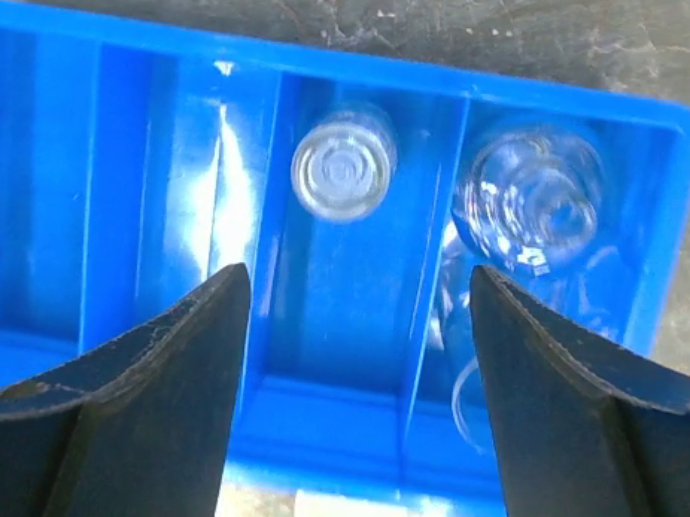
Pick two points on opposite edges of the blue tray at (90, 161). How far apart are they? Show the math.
Real span ≈ 19.3 cm
Edge pixels: (233, 477), (299, 48)
Apparent span = √((299 − 233)² + (477 − 48)²) = 434 px
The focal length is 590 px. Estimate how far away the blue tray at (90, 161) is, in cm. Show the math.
Distance from the camera = focal length × real span / apparent span = 590 × 19.3 / 434 = 26.2 cm
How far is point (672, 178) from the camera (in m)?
0.23
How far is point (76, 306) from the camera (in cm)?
34.2
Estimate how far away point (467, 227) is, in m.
0.27
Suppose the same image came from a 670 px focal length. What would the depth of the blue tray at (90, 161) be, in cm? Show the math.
Distance from the camera = focal length × real span / apparent span = 670 × 19.3 / 434 = 29.8 cm
